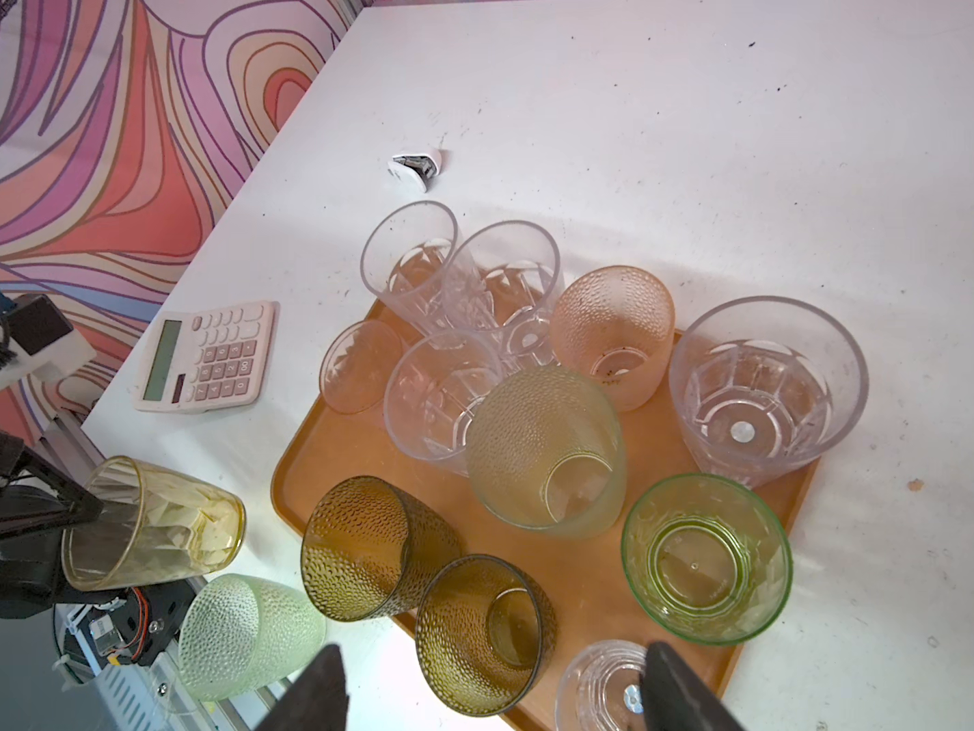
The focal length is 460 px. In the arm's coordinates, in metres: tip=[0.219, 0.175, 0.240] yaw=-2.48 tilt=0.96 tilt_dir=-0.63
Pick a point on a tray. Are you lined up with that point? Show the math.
Tray: pixel (342, 446)
Where the gripper would land if lowered straight down: (595, 647)
Gap right in the image ≈ -0.221 m
Gap up in the image ≈ 0.153 m
Image right, in the arm's axes = (cos(yaw), sin(yaw)) = (cos(-2.48), sin(-2.48)) = (-0.789, -0.614)
Image up, in the arm's axes = (-sin(yaw), cos(yaw)) = (0.614, -0.789)
Move = gap right × image right + gap up × image up = -0.221 × (-0.789, -0.614) + 0.153 × (0.614, -0.789) = (0.268, 0.015) m
Goal = tip + move = (0.219, 0.175) + (0.268, 0.015) = (0.487, 0.190) m
Length of the move = √(0.268² + 0.015²) = 0.268 m
Lined up (within 0.02 m)? 0.268 ≥ 0.02, so no
